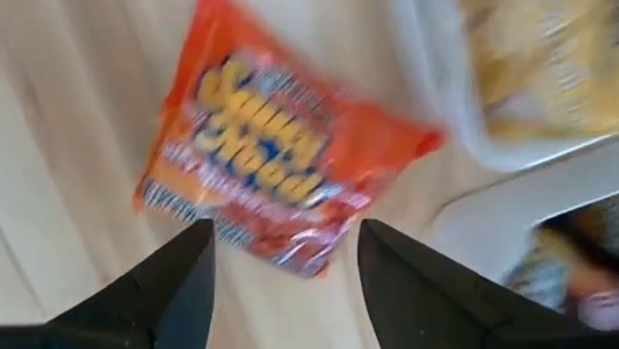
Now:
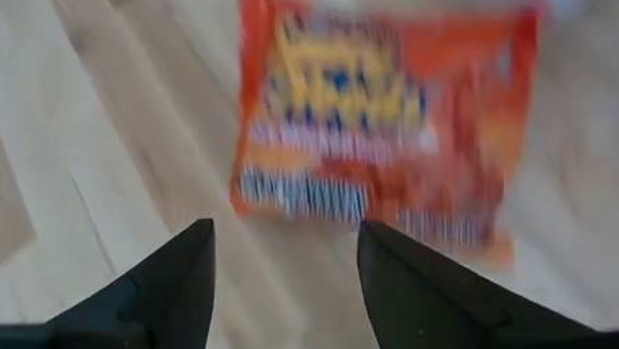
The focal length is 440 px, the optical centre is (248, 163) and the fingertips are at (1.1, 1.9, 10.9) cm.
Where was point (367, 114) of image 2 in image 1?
[279, 185]
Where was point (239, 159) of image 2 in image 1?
[150, 169]
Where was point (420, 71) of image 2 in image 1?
[335, 169]
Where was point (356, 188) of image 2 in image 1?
[247, 230]
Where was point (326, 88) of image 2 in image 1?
[255, 152]
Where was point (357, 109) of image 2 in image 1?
[273, 179]
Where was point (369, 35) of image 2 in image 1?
[311, 121]
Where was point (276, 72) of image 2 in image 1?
[214, 118]
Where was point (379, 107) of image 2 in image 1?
[292, 185]
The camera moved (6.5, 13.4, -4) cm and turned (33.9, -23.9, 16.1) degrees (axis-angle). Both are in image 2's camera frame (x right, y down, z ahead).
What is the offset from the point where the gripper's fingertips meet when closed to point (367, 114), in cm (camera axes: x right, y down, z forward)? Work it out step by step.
In image 1: (279, 185)
Lens distortion: small
With the camera's turn undone = (279, 185) rotated by (-33.9, 23.9, -16.1) degrees = (577, 472)
Shift in y = 472 - 114 = 358 px
Pixels from centre = 472 - 163 = 309 px
Depth = (focal length * move down - pixels from centre * move ahead) / shift = (440 * 13.4 - 309 * (-4)) / 358 = (5896 - (-1236)) / 358 = 7132 / 358 = 19.9 cm
Right of the camera = (x - centre x) * depth / focal length = (367 - 248) * 19.9 / 440 = 5.4 cm
Down from the camera = (y - centre y) * depth / focal length = (114 - 163) * 19.9 / 440 = -2.2 cm
Offset = (right, down, depth) - fingertips = (5.4, -2.2, 19.9) - (1.1, 1.9, 10.9) = (4.3, -4.1, 9.0) cm
Between the fingers? no
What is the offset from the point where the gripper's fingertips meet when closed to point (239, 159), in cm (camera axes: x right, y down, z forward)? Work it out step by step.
In image 1: (150, 169)
Lens distortion: small
With the camera's turn undone = (150, 169) rotated by (-33.9, 23.9, -16.1) degrees = (390, 474)
Shift in y = 474 - 159 = 315 px
Pixels from centre = 474 - 163 = 311 px
Depth = (focal length * move down - pixels from centre * move ahead) / shift = (440 * 13.4 - 311 * (-4)) / 315 = (5896 - (-1244)) / 315 = 7140 / 315 = 22.7 cm
Right of the camera = (x - centre x) * depth / focal length = (239 - 248) * 22.7 / 440 = -0.5 cm
Down from the camera = (y - centre y) * depth / focal length = (159 - 163) * 22.7 / 440 = -0.2 cm
Offset = (right, down, depth) - fingertips = (-0.5, -0.2, 22.7) - (1.1, 1.9, 10.9) = (-1.6, -2.1, 11.8) cm
Between the fingers? no
